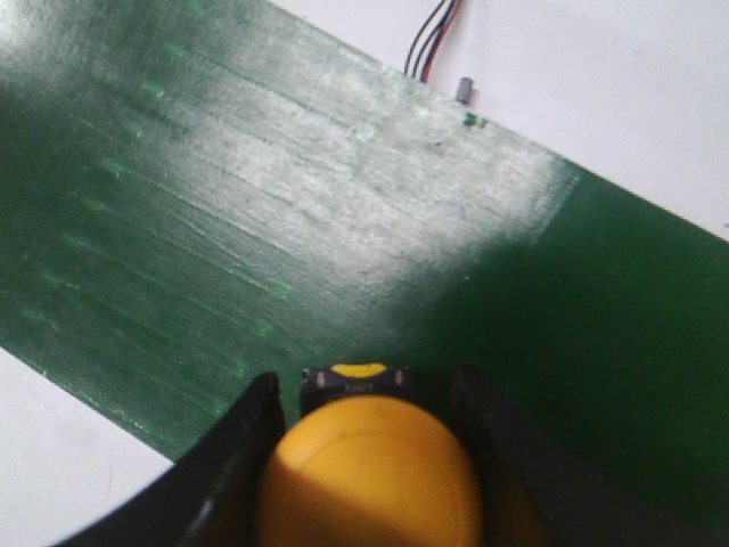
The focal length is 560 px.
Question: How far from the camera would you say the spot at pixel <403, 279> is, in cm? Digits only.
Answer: 16.8

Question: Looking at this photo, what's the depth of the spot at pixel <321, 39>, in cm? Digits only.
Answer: 17.2

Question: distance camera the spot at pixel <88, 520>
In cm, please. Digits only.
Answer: 25.8

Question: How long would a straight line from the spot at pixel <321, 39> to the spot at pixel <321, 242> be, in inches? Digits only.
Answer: 2.4

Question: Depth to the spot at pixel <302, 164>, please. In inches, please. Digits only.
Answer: 6.8

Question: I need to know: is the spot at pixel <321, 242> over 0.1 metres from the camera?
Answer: Yep.

